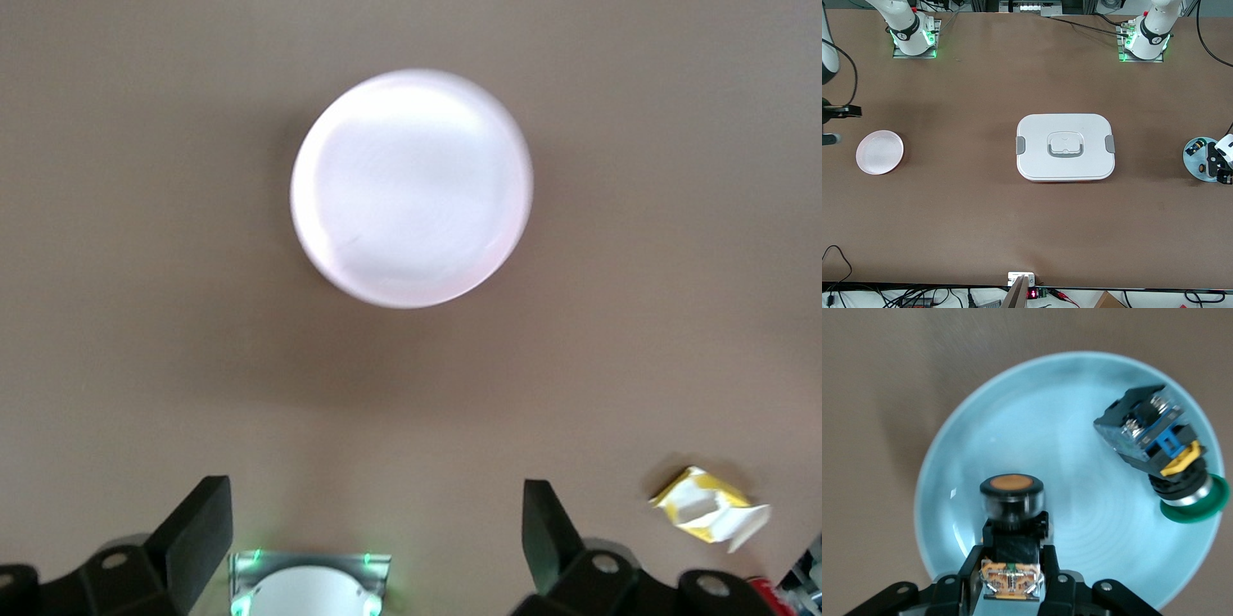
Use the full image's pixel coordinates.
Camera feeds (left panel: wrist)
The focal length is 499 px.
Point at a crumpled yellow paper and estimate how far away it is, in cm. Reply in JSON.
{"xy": [707, 503], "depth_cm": 57.9}
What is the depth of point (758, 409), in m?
0.545
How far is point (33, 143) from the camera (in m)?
0.364
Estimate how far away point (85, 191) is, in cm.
38.2
